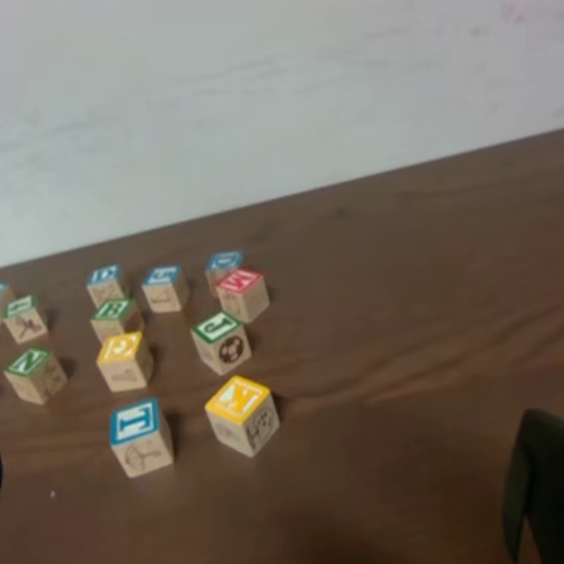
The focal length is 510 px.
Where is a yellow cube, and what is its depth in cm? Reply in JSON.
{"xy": [242, 411], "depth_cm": 29.4}
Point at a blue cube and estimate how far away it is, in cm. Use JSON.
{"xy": [138, 434], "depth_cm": 29.8}
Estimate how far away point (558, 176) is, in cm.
50.4
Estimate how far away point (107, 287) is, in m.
0.476
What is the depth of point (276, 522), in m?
0.265
